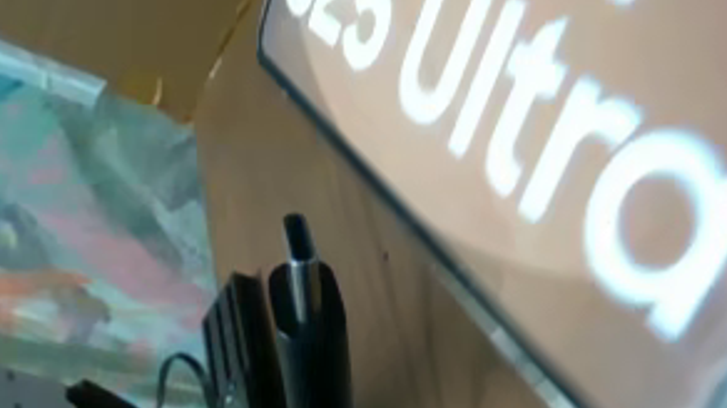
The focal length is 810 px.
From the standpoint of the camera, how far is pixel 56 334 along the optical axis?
44.35 inches

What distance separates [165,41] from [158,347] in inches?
19.29

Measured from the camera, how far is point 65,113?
0.929 meters

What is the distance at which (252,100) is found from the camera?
2.575 feet

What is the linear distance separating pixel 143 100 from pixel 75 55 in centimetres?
9.2

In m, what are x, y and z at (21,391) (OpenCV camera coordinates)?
(-0.171, 0.094, 0.390)

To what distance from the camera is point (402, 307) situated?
1.539 ft

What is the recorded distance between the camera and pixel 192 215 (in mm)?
1048

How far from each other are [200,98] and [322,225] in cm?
41.1

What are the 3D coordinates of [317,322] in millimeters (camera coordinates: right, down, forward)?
(-5, 13, 87)

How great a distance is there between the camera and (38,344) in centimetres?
112.9

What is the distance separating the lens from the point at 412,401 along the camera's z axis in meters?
0.435

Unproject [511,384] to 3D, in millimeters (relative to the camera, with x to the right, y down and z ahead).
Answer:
(68, 84, 377)

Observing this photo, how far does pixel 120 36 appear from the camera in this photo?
88.8 centimetres

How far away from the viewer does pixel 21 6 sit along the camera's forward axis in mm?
845
